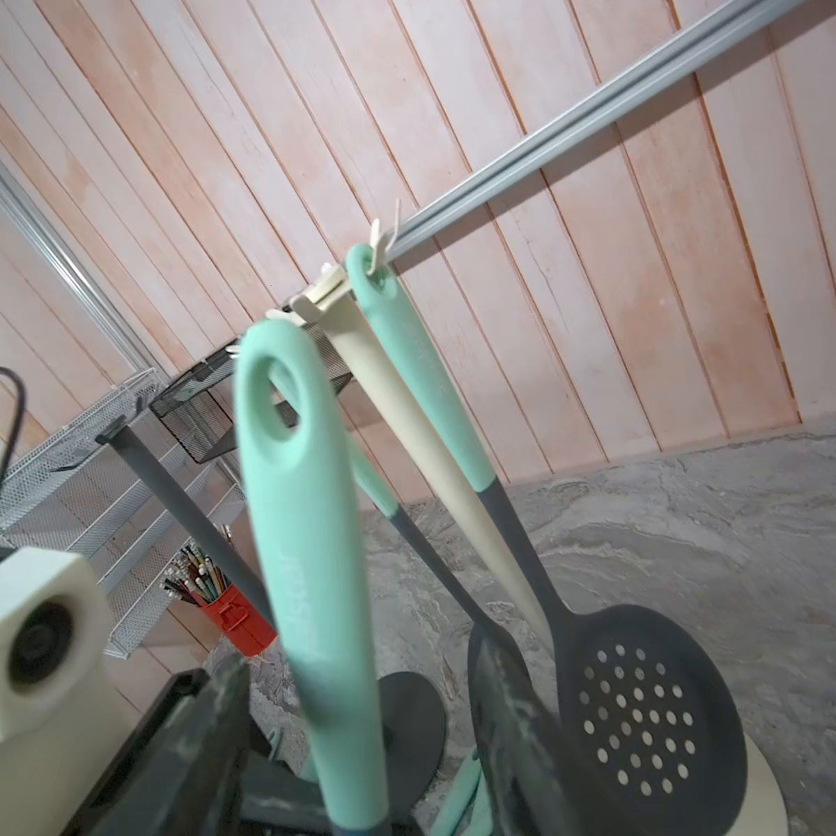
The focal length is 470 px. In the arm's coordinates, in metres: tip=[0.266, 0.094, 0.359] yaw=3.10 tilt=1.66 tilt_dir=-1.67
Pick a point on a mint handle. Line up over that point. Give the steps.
Mint handle: at (306, 541)
Where the gripper would land: (371, 678)
Error right in the picture ≈ 0.007 m, after correcting for the viewing angle (in raw pixels, the point is left of the landing spot)
Error up in the picture ≈ 0.001 m
Picture right, in the arm's axes = (cos(yaw), sin(yaw)) = (cos(3.10), sin(3.10)) = (-0.999, 0.042)
Picture up, in the arm's axes = (-sin(yaw), cos(yaw)) = (-0.042, -0.999)
Move = error right · picture right + error up · picture up = 0.007 · (-0.999, 0.042) + 0.001 · (-0.042, -0.999) = (-0.007, -0.001) m
New position = tip + move = (0.266, 0.094) + (-0.007, -0.001) = (0.259, 0.093) m
Length of the move = √((-0.007)² + (-0.001)²) = 0.007 m
Lined up before the move (within 0.02 m)? 0.007 < 0.02, so yes
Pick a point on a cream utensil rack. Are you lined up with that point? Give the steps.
Cream utensil rack: at (320, 290)
Where the gripper would land: (371, 678)
Error right in the picture ≈ 0.012 m, after correcting for the viewing angle (in raw pixels, the point is left of the landing spot)
Error up in the picture ≈ 0.142 m
Picture right, in the arm's axes = (cos(yaw), sin(yaw)) = (cos(3.10), sin(3.10)) = (-0.999, 0.042)
Picture up, in the arm's axes = (-sin(yaw), cos(yaw)) = (-0.042, -0.999)
Move = error right · picture right + error up · picture up = 0.012 · (-0.999, 0.042) + 0.142 · (-0.042, -0.999) = (-0.018, -0.141) m
New position = tip + move = (0.266, 0.094) + (-0.018, -0.141) = (0.248, -0.047) m
Length of the move = √((-0.018)² + (-0.141)²) = 0.142 m
Lined up (within 0.02 m)? 0.142 ≥ 0.02, so no
